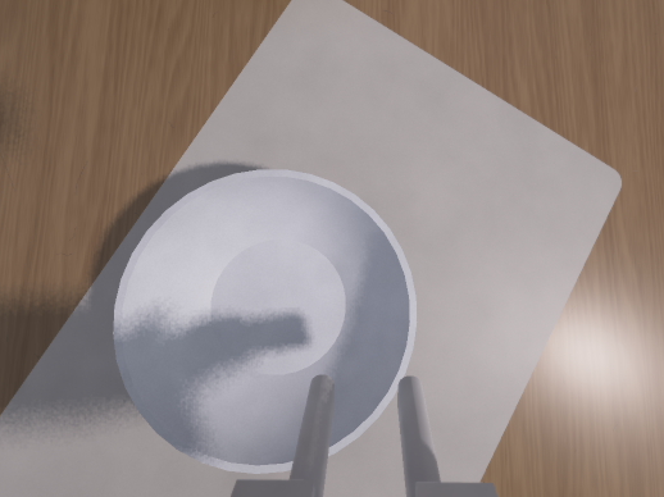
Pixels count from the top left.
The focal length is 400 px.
- Along the hand's own axes, what displacement gets it to the bowl located at column 263, row 317? [mm] No need to be exact.
- Left: 49 mm; up: 3 mm; forward: 49 mm.
- Robot self-check: advance 39 mm in gripper direction; still short of the spot at column 141, row 269?
- Nope.
- Question for the scene: gripper goes 190 mm ahead in its facing direction — is the spot at column 592, row 261 still beyond it?
- Nope.
- Work out how far the gripper fingertips are from the spot at column 255, row 183. [mm] No need to be exact.
- Approx. 94 mm.
- Before approaching the spot at column 592, row 261, how far must I move horizontally and vertically to be lined up? [mm] No need to be exact.
- Right: 122 mm; up: 19 mm.
- My fingers vs the spot at column 141, row 269: how far apart, left to right? [mm] No need to be exact.
- Left: 90 mm.
